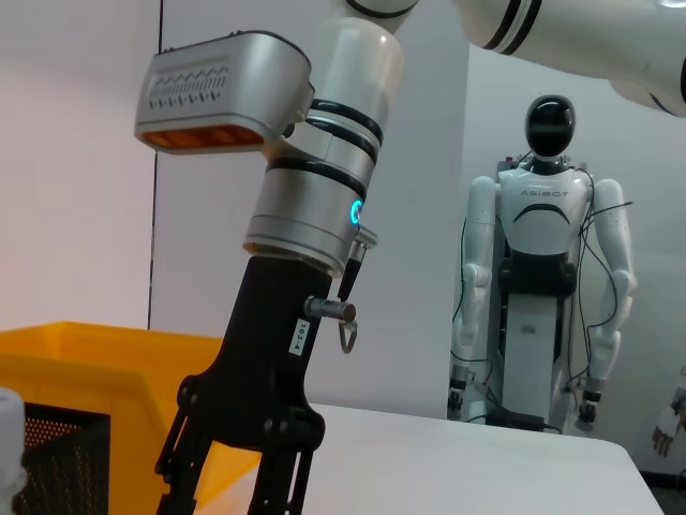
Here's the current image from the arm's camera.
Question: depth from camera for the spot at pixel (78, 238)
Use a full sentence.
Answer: The spot at pixel (78, 238) has a depth from the camera of 72.9cm.

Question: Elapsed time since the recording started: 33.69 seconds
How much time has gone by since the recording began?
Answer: 33.69 seconds have gone by since the recording began.

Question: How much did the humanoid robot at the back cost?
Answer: I can't tell what the humanoid robot cost from a photo.

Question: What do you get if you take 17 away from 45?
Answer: Taking 17 away from 45 gives 28.

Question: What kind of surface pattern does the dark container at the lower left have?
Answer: Small perforated holes

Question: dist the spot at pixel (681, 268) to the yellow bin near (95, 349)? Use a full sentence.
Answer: The real-world distance between the spot at pixel (681, 268) and the yellow bin near (95, 349) is approximately 229.0cm.

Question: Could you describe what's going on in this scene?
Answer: A silver and black robotic arm with a gripper reaches down near a yellow bin beside a white table. In the background, a white humanoid robot with a shiny black face stands against a pale wall with cables hanging around it.

